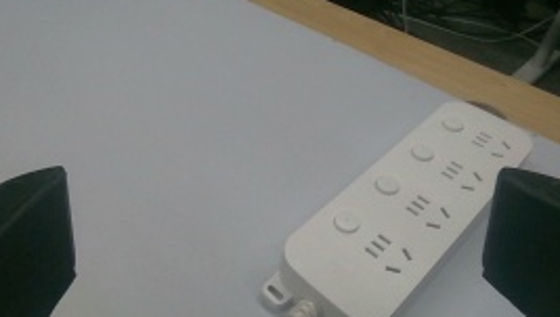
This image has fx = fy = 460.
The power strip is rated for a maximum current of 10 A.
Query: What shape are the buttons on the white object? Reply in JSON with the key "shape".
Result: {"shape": "round"}
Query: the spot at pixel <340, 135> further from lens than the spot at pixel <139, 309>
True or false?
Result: true
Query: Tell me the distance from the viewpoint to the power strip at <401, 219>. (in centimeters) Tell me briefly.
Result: That's 27.6 cm.
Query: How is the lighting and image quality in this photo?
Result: Dim and slightly blurry
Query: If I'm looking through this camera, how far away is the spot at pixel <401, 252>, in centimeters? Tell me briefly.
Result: Maybe 26.0 cm.
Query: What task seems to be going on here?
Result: The gripper seems to be getting ready to grasp or work with a white power strip on a table.
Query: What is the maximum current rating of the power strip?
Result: 10 A
